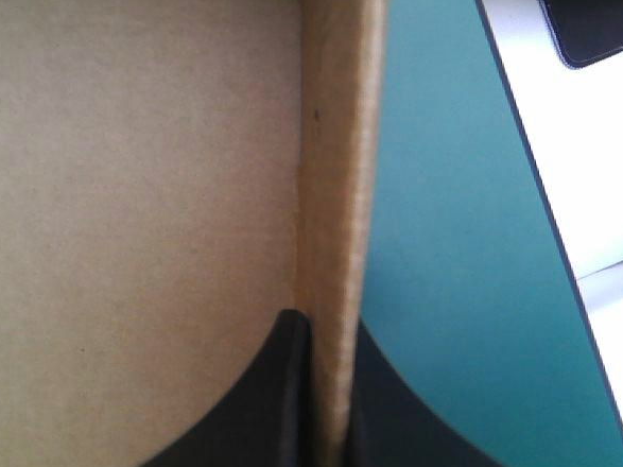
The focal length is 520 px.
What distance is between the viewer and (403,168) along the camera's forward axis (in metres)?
0.17

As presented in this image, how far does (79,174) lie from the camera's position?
149 mm

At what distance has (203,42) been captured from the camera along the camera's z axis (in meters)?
0.15

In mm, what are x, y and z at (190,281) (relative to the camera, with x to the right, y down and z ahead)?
(-36, 14, 156)

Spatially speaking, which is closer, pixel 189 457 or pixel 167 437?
pixel 189 457

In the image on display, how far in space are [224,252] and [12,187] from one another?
62 millimetres

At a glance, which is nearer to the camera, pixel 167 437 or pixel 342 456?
pixel 342 456

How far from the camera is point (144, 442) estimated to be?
16.3 centimetres

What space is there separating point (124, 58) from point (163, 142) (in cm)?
2.5

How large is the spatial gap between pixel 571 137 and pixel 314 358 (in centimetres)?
26.9

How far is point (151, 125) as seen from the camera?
0.15 metres

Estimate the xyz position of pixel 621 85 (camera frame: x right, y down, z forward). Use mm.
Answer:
(182, -87, 306)

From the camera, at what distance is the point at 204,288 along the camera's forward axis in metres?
0.16

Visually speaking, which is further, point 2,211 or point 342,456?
point 2,211

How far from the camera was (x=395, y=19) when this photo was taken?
16.7 cm

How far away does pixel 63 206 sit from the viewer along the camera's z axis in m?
0.15

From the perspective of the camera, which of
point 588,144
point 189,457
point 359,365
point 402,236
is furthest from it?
point 588,144

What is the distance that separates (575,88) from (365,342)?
269 mm

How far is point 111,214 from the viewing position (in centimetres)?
15.2

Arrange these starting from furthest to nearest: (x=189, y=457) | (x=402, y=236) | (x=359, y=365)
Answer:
(x=402, y=236) > (x=359, y=365) > (x=189, y=457)

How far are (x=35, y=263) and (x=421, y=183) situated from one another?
120 millimetres

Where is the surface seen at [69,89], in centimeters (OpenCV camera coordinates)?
(-6.7, -4.0, 14.6)

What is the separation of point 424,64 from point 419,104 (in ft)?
0.04
